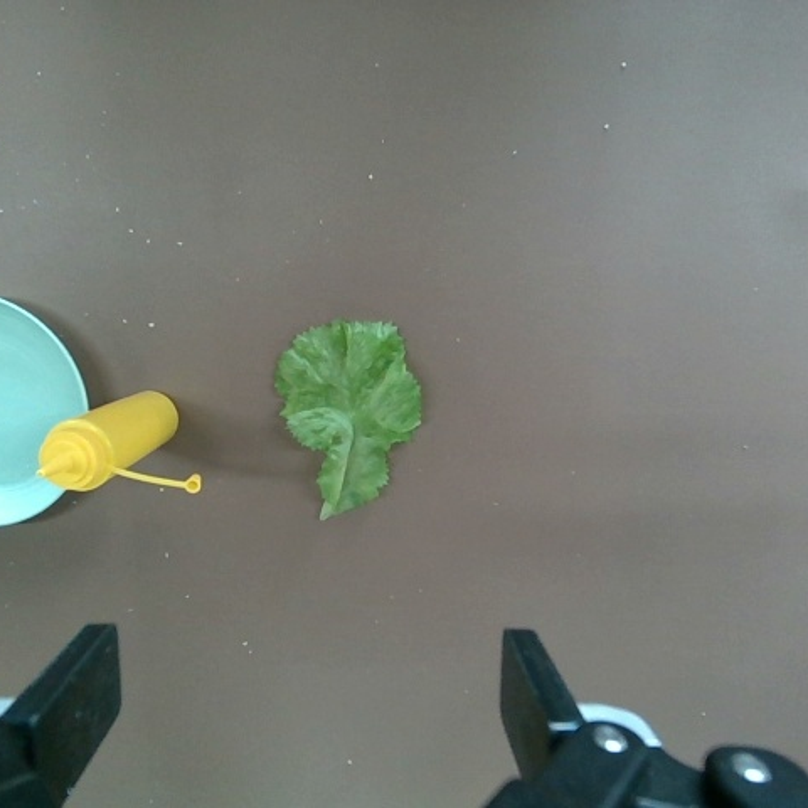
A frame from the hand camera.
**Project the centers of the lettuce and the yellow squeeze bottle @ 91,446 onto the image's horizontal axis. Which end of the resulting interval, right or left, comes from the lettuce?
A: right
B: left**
A

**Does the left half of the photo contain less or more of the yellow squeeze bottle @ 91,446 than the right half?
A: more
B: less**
A

